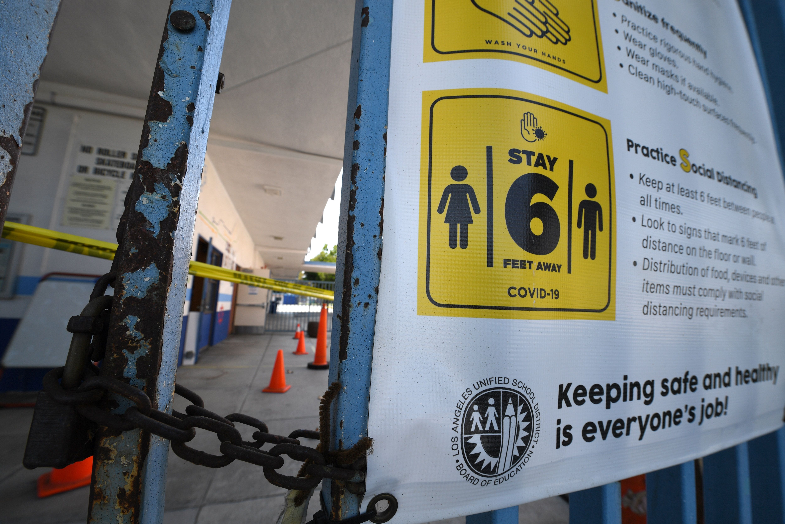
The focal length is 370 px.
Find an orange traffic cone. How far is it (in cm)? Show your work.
Location: (321, 342)
Edge pixels: (319, 368), (325, 302)
Apparent span = √((325 − 319)² + (368 − 302)²) = 66 px
Actual span ≈ 70.0 cm
Depth = focal length × actual span ÷ apparent span = 370 × 70.0 ÷ 66 = 392.4 cm
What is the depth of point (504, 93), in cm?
65.4
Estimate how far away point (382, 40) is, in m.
0.62
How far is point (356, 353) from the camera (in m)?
0.56
